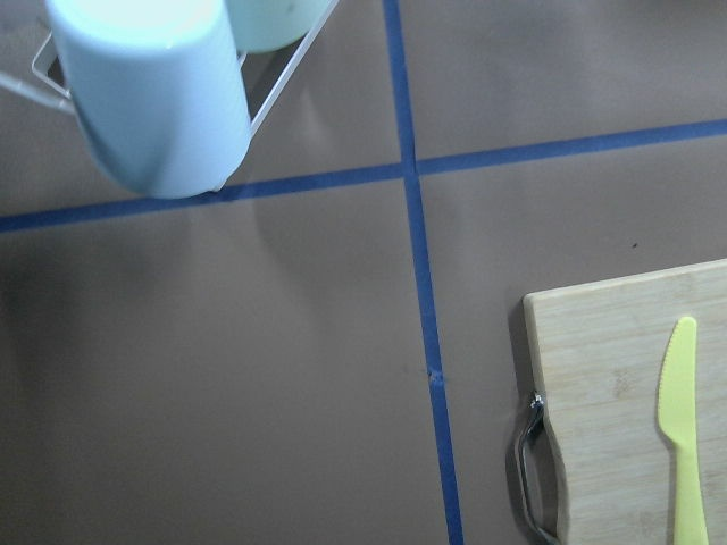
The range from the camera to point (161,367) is 34.1cm.
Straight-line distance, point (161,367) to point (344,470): 13.6cm.
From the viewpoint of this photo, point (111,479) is 34.5cm away.
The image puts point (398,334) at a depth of 34.0cm.
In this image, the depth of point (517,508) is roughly 34.9cm.
